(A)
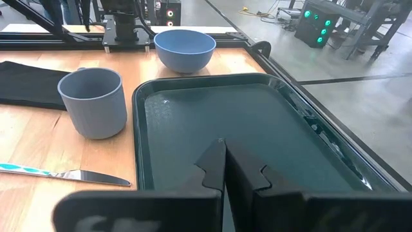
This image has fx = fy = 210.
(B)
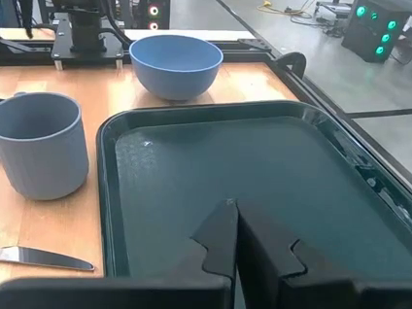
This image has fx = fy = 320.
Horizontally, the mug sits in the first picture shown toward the left.
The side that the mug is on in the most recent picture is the left.
